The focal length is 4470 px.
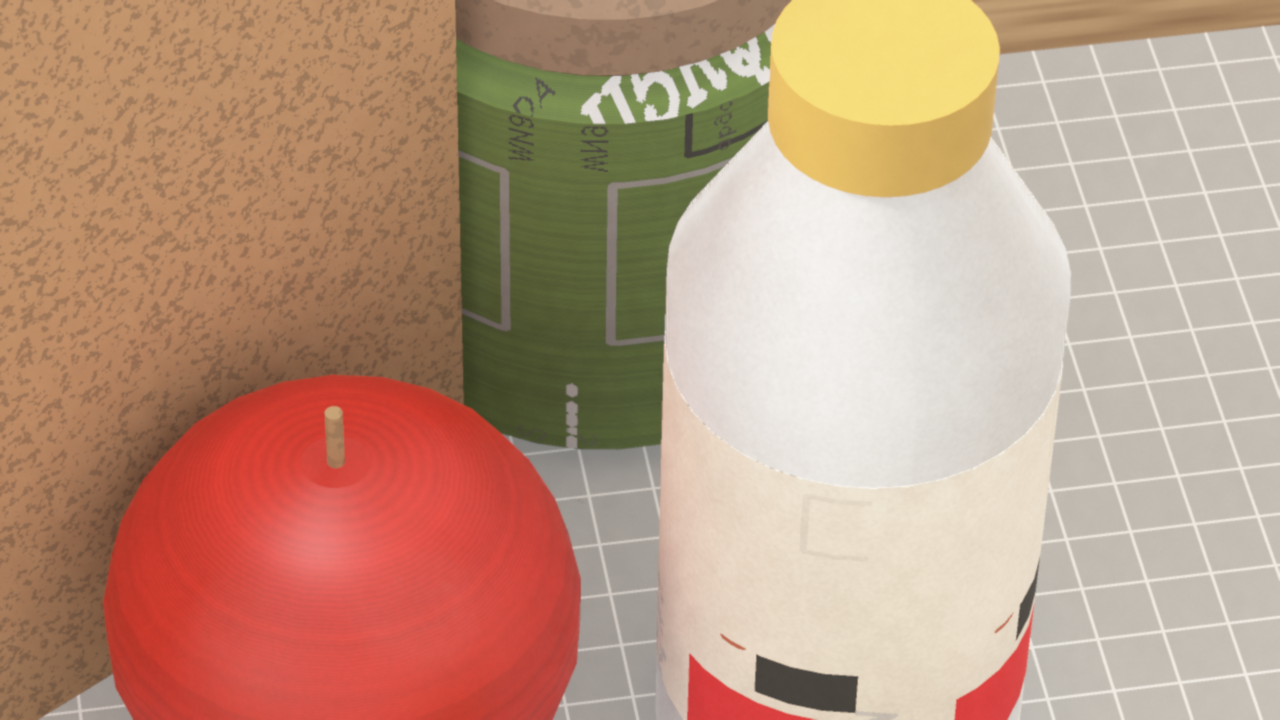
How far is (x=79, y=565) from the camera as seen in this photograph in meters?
0.67

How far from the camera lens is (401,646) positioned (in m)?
0.62

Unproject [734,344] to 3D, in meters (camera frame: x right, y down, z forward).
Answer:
(0.013, -0.002, 0.602)

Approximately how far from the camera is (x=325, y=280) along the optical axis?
0.67 m

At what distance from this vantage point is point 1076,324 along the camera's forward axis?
2.439 feet

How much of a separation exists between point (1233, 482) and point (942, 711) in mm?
94

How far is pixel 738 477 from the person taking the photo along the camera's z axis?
24.21 inches

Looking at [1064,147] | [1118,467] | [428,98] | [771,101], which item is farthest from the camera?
[1064,147]

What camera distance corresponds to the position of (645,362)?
70.1 centimetres

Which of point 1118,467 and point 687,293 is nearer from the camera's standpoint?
point 687,293

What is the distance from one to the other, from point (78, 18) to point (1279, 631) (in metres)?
0.22

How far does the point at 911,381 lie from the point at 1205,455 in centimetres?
13.9

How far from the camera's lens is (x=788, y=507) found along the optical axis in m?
0.61

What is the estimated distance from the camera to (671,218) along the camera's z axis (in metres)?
0.68

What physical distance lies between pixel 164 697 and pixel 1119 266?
0.659ft

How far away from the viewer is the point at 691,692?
0.66m

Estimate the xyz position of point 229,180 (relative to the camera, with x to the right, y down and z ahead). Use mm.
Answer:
(-59, -26, 638)

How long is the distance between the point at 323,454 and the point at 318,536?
0.01 metres

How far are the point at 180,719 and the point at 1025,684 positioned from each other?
13.7cm

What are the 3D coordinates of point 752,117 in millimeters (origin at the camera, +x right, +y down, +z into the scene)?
(17, -36, 672)

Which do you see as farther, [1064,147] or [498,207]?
[1064,147]

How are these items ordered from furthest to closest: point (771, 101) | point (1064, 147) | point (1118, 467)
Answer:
point (1064, 147)
point (1118, 467)
point (771, 101)

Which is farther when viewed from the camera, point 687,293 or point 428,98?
point 428,98
